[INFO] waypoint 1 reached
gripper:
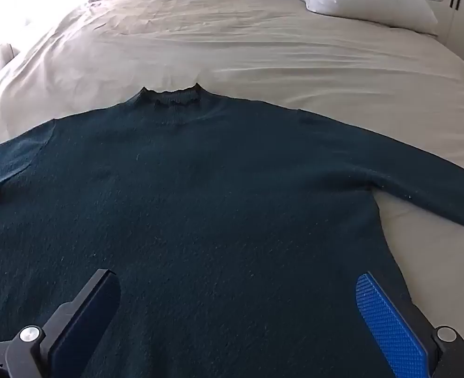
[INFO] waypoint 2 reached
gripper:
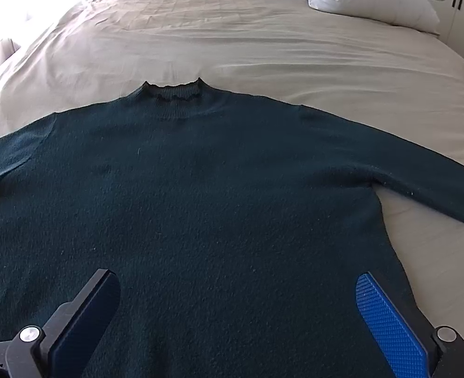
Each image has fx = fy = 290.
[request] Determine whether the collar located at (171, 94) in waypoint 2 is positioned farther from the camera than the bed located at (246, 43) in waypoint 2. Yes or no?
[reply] No
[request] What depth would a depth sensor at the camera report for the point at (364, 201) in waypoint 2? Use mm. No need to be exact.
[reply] Close to 313 millimeters.
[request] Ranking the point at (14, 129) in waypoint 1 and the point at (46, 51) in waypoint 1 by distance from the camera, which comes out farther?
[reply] The point at (46, 51) in waypoint 1.
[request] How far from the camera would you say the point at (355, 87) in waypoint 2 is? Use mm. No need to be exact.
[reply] Looks like 537 millimeters.
